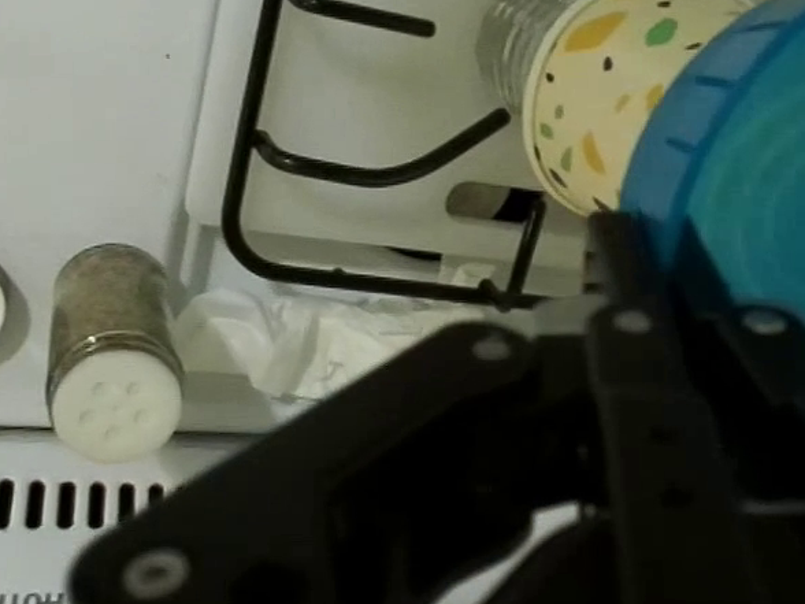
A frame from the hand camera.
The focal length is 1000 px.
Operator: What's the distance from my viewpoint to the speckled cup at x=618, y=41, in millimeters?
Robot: Estimated at 283 mm.
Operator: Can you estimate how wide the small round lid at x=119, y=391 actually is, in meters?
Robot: Somewhere near 0.039 m.
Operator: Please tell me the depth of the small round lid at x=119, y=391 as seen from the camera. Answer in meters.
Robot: That's 0.314 m.
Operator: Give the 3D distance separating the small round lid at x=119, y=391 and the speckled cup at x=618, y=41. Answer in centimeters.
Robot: Estimated: 18.6 cm.
